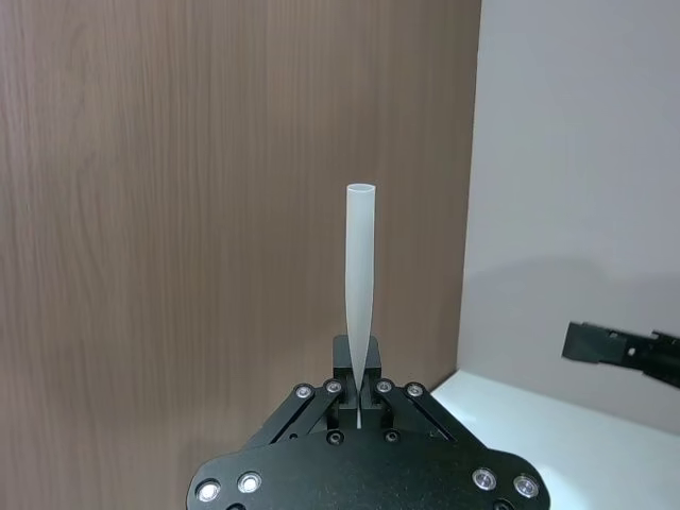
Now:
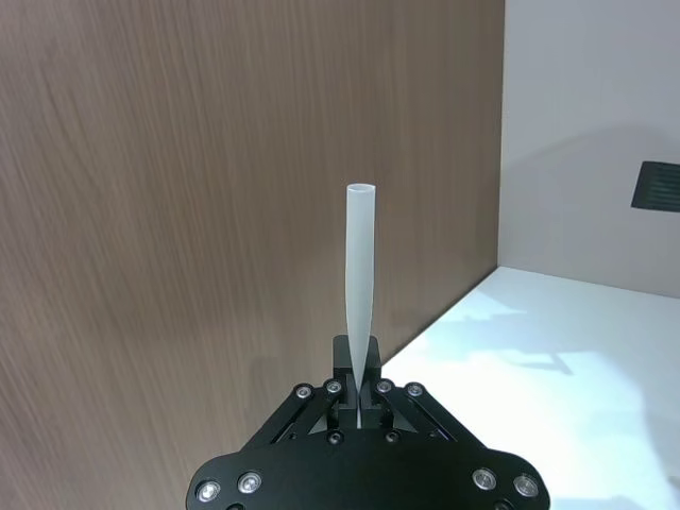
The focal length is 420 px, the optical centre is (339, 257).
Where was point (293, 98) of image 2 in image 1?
[286, 208]
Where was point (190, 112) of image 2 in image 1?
[195, 216]
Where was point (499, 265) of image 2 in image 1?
[459, 369]
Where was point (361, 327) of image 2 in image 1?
moved
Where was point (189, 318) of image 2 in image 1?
[161, 405]
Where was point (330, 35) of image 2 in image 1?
[324, 159]
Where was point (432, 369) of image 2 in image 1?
hidden
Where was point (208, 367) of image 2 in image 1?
[170, 457]
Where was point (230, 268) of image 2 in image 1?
[207, 358]
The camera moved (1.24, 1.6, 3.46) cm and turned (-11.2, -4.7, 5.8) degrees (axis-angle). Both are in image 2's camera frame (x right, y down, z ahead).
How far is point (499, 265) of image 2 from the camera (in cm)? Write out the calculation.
In image 1: (459, 369)
Lens distortion: small
Without the rotation = (459, 369) rotated by (11.2, 4.7, -5.8) degrees = (500, 272)
Disparity in y = 272 - 265 = 7 px, too small to triangulate
Depth by eye: about 81.8 cm
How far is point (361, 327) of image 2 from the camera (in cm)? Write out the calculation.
In image 1: it moved, so can't triangulate
Depth by eye: about 15.3 cm
